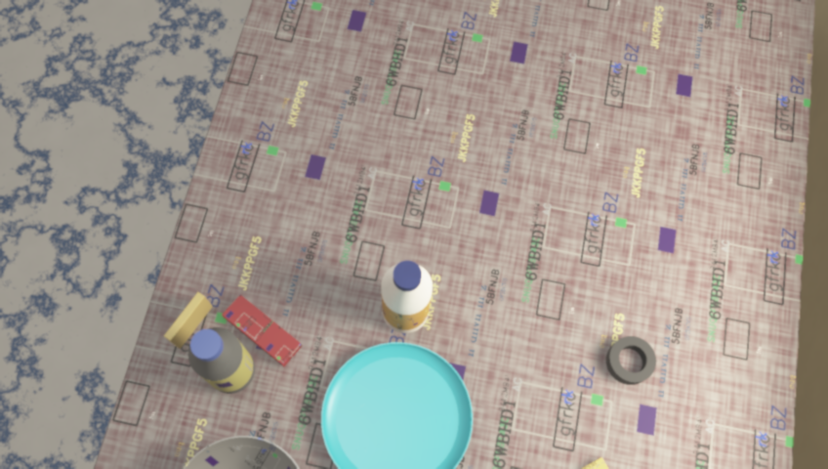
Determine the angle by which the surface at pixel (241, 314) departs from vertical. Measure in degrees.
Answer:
90°
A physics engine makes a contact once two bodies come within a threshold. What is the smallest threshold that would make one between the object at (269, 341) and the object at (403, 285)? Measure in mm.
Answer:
100 millimetres
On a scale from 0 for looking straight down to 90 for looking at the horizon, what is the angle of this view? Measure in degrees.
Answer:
20°
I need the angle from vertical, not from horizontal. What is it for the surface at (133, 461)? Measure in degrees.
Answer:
90°
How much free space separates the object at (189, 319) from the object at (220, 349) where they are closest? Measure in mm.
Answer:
37 millimetres
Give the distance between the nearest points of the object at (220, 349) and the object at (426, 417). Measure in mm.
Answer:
88 millimetres
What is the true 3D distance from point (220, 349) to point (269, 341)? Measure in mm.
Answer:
131 millimetres
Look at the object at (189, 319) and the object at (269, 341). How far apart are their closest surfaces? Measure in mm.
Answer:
19 millimetres
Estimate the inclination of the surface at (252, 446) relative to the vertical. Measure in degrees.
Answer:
35°
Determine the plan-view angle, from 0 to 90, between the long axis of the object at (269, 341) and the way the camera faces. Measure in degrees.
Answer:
56°
